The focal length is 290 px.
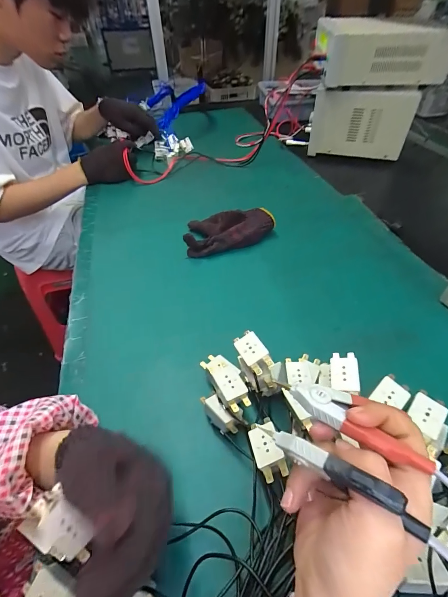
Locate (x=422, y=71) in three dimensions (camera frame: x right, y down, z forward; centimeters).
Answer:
(49.7, -56.8, 73.1)

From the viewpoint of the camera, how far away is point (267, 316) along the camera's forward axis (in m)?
0.548

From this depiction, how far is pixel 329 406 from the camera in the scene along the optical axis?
199mm

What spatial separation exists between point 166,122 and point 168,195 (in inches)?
15.48

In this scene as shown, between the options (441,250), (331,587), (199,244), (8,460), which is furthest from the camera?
(441,250)

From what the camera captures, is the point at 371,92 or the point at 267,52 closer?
the point at 371,92

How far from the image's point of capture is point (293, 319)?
0.551 m

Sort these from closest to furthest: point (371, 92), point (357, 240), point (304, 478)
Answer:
point (304, 478) → point (357, 240) → point (371, 92)

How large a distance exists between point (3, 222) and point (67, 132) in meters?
0.391

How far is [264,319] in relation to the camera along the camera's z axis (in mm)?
546

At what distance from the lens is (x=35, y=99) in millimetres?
746

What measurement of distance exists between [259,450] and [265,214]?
0.451m

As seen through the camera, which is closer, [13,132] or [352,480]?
[352,480]

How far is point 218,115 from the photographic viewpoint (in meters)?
1.228

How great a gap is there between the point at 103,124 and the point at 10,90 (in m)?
0.256

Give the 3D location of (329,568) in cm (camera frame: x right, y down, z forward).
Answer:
(5.6, 14.3, 15.5)

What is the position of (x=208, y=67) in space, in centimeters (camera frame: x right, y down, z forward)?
(-11.4, -165.0, 208.6)

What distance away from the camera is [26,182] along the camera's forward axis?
2.345 feet

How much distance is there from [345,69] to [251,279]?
62.7cm

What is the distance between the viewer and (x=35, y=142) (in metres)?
0.765

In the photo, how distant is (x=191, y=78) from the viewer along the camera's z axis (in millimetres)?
2051

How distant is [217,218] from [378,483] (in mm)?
513

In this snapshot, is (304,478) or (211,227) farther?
(211,227)
